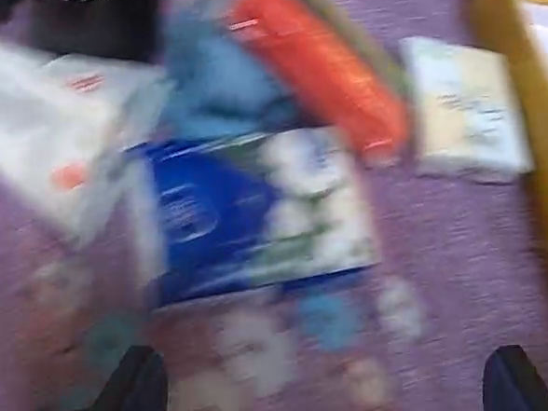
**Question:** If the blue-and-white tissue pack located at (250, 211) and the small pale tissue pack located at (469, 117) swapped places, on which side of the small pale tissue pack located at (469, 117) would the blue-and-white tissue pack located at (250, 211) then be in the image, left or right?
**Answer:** right

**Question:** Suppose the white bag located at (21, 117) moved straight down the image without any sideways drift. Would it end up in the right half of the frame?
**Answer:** no

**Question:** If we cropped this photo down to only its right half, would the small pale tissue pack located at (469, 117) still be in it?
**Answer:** yes

